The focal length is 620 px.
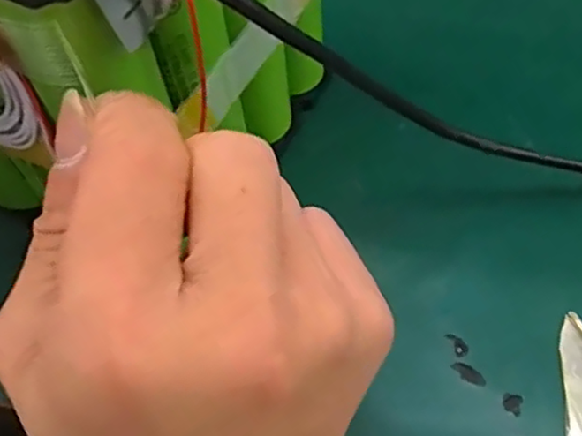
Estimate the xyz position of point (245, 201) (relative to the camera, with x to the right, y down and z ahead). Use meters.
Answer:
(-0.009, -0.003, 0.133)

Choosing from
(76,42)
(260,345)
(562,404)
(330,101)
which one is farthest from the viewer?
(330,101)

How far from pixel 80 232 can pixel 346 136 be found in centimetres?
18.9

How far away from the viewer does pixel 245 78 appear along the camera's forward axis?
234 mm

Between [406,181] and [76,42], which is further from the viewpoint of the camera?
[406,181]

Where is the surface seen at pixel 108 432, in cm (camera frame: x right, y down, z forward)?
(-3.4, 4.0, 12.0)

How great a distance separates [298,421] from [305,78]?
0.19 metres

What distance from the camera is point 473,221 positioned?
27.0 centimetres

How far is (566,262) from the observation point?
0.25 m

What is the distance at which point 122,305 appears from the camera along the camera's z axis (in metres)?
0.12

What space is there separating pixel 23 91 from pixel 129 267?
0.295 ft

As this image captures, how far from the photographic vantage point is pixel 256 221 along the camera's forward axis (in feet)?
0.43

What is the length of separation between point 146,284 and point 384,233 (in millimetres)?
159

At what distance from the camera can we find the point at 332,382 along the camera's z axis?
0.15m

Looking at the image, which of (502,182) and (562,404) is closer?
(562,404)

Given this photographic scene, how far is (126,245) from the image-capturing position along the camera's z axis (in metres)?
0.13

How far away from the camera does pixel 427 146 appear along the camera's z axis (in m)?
0.29

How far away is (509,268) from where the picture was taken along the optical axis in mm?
254

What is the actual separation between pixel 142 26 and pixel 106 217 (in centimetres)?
5.9

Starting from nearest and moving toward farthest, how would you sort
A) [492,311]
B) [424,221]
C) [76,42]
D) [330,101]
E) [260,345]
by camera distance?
[260,345] < [76,42] < [492,311] < [424,221] < [330,101]

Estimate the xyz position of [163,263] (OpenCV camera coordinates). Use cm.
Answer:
(-2.5, 0.9, 12.9)

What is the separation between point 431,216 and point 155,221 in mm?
169
